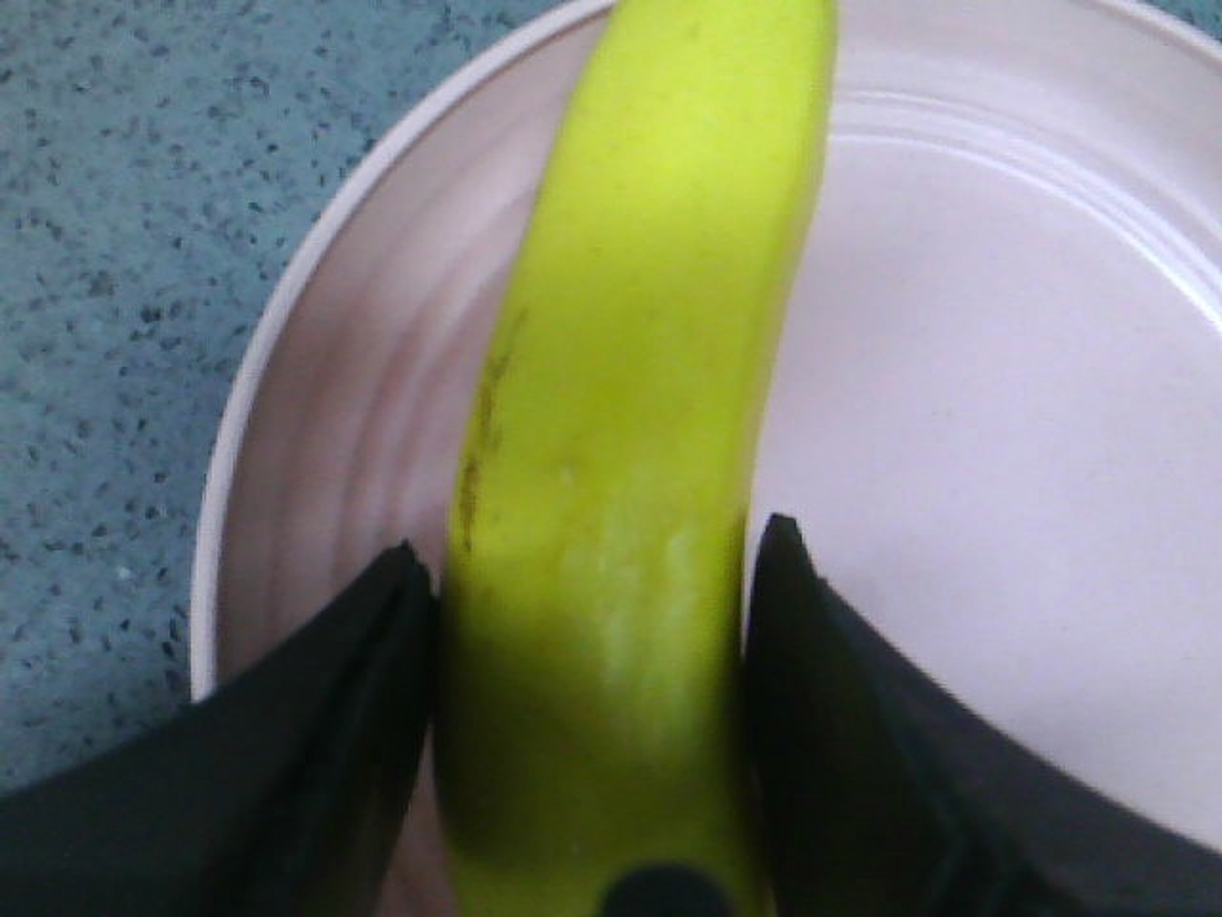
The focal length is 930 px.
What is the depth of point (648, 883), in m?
0.072
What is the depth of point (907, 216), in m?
0.163
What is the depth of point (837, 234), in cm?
16.2
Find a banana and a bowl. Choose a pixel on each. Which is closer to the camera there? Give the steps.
Banana: at (592, 763), depth ≈ 10.4 cm
Bowl: at (990, 444), depth ≈ 15.8 cm
Depths: 10.4 < 15.8
Closer: banana
